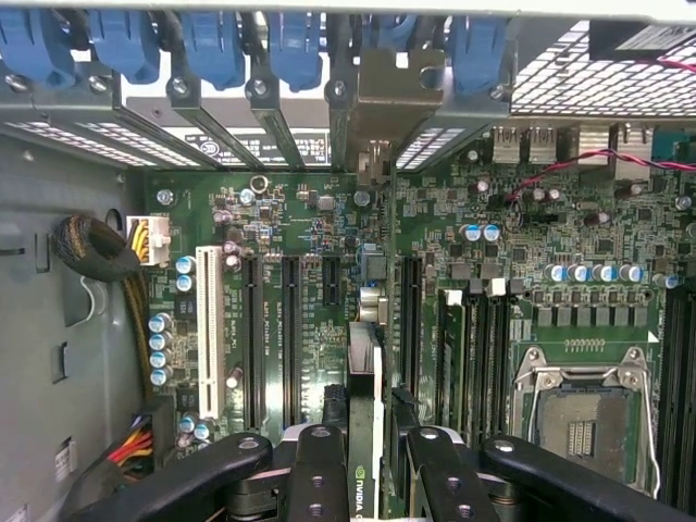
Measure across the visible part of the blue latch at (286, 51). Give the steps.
Actual size ≈ 1.2 cm
Edges: (269, 52), (319, 50)
Apparent size = sqrt((319 - 269)^2 + (52 - 50)^2) = 50 px
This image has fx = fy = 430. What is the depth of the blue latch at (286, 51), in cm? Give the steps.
Depth = focal length * actual size / apparent size = 430 * 1.2 / 50 = 10.3 cm
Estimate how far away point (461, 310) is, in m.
0.221
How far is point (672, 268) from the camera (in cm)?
22.7
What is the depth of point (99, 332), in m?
0.189
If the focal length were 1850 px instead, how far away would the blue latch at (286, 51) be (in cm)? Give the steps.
Depth = focal length * actual size / apparent size = 1850 * 1.2 / 50 = 44.4 cm
